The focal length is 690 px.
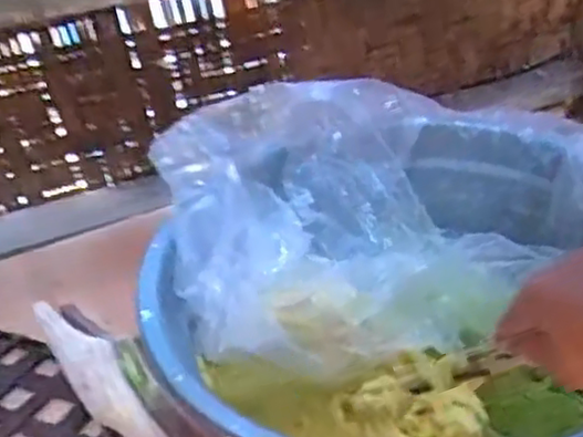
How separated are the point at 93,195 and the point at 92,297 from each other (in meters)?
0.28

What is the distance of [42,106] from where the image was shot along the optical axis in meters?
0.99

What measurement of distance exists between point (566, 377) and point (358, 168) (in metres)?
0.37

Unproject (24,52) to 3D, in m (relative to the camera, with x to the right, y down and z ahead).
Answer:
(-0.303, -0.188, 0.955)

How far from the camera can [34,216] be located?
3.315 feet

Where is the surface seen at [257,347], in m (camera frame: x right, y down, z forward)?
(-0.023, 0.097, 0.521)

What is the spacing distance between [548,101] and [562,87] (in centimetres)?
3.6

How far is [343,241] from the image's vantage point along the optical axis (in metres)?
0.63

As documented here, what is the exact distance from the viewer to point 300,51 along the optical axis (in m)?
1.07

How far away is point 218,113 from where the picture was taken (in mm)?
669

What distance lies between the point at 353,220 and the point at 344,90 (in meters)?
0.12

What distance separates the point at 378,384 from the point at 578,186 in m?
0.27

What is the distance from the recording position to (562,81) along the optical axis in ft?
4.26

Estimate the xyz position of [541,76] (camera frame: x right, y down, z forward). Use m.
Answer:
(0.480, -0.271, 1.315)

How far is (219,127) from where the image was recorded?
2.184ft

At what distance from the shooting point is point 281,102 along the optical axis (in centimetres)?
66.5

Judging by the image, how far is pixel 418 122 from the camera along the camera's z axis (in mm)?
668

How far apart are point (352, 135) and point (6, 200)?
1.803 feet
